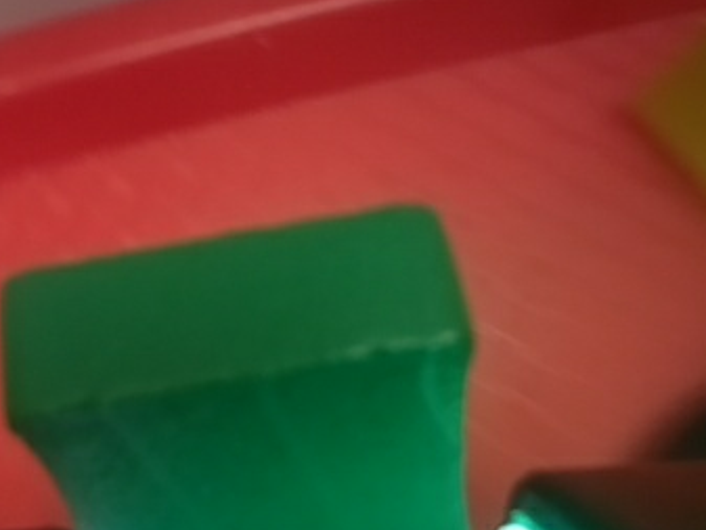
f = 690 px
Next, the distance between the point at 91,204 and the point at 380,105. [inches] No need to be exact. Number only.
2
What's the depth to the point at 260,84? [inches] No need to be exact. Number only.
5
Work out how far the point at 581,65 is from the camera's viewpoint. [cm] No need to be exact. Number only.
14
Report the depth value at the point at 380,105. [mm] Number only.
136
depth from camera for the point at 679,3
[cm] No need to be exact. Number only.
14
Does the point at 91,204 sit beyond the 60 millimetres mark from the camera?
Yes
